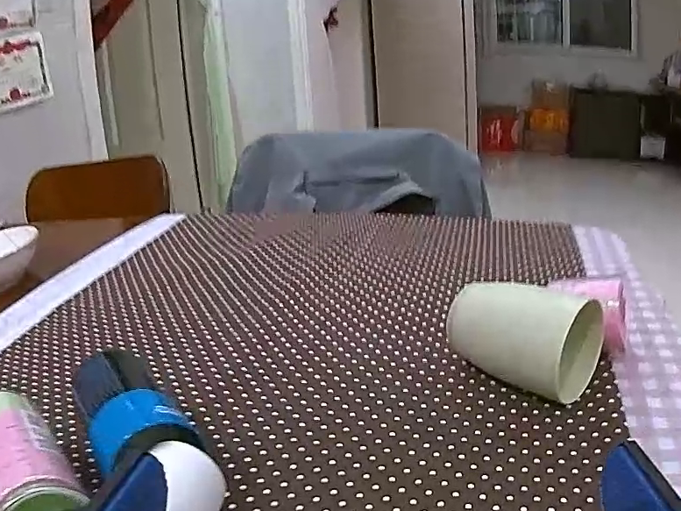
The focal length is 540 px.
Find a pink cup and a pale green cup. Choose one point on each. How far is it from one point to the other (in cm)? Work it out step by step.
Pink cup: at (613, 308), depth ≈ 39.0 cm
Pale green cup: at (527, 337), depth ≈ 35.8 cm
Difference across the image ≈ 8.1 cm
Depth difference = 39.0 − 35.8 = 3.2 cm
Total distance = √(difference across the image² + depth difference²) = √(8.1² + 3.2²) = 8.7 cm
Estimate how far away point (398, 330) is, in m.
0.481
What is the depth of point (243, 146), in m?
2.420
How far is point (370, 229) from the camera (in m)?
0.726
